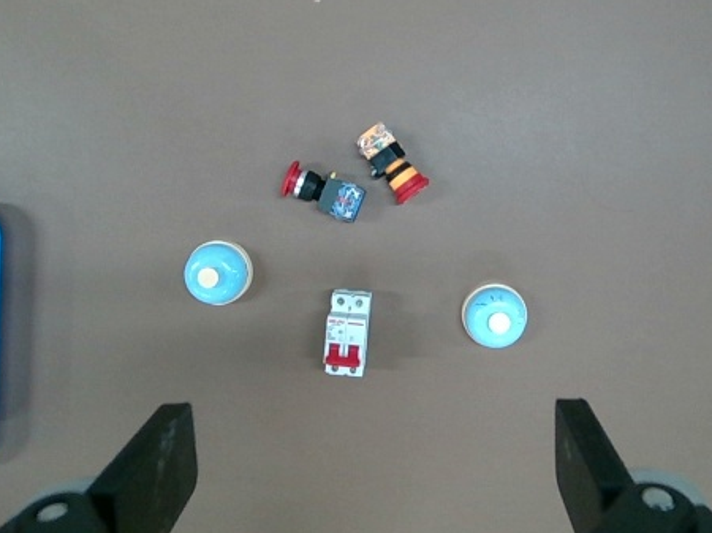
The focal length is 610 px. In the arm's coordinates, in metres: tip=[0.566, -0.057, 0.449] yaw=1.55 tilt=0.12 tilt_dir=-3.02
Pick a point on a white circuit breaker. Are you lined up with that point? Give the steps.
White circuit breaker: pixel (345, 343)
Going straight down, the gripper lands at: (408, 250)
Gap right in the picture ≈ -0.056 m
Gap up in the picture ≈ -0.078 m
Picture right, in the arm's axes = (cos(yaw), sin(yaw)) = (cos(1.55), sin(1.55)) = (0.021, 1.000)
Picture up, in the arm's axes = (-sin(yaw), cos(yaw)) = (-1.000, 0.021)
Move = gap right × picture right + gap up × picture up = -0.056 × (0.021, 1.000) + (-0.078) × (-1.000, 0.021) = (0.077, -0.058) m
Target = tip + move = (0.566, -0.057) + (0.077, -0.058) = (0.643, -0.115) m
Distance to move = √(0.077² + (-0.058)²) = 0.096 m
Lined up (within 0.02 m)? 0.096 ≥ 0.02, so no
